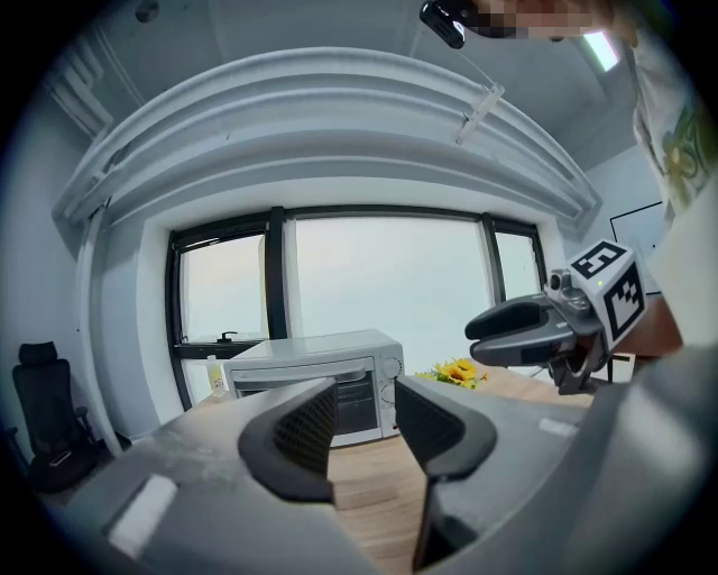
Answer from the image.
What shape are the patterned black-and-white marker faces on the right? Square
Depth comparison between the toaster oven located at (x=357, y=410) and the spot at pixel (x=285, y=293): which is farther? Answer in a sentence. Comparing how far the toaster oven located at (x=357, y=410) and the spot at pixel (x=285, y=293) are from the camera, the farther is the spot at pixel (x=285, y=293).
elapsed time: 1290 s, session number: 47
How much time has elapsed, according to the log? 1290 s
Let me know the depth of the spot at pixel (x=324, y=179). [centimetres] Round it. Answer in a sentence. Looking through the camera, the spot at pixel (x=324, y=179) is about 81 centimetres away.
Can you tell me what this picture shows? A fisheye view past a gripper's black fingers shows a white toaster oven and yellow flowers on a wooden table by a window, with another gripper on the right and a black office chair on the left.
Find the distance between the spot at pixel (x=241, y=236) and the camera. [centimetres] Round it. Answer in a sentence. Measured from the camera, the spot at pixel (x=241, y=236) is 100 centimetres away.
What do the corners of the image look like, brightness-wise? Dark, nearly black
